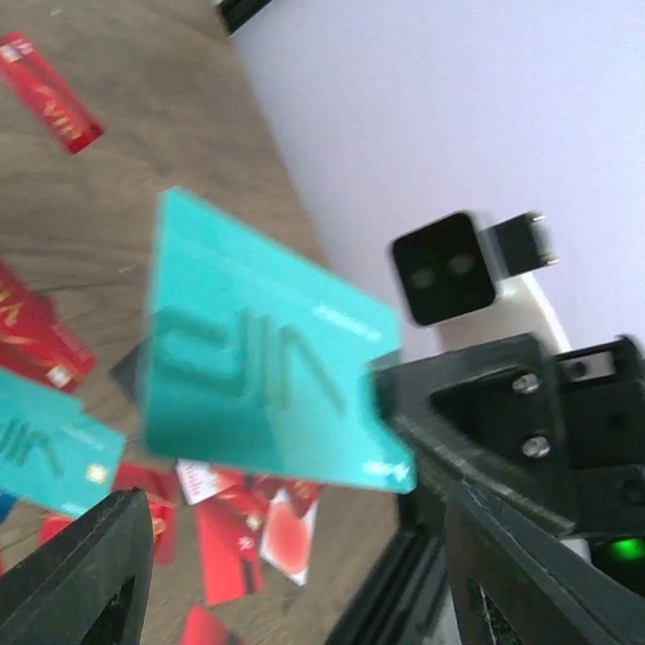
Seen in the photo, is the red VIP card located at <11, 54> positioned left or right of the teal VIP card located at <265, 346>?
left
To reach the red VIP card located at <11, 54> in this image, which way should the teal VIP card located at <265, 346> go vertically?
up
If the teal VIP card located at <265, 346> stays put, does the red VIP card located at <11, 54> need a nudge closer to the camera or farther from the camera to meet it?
closer
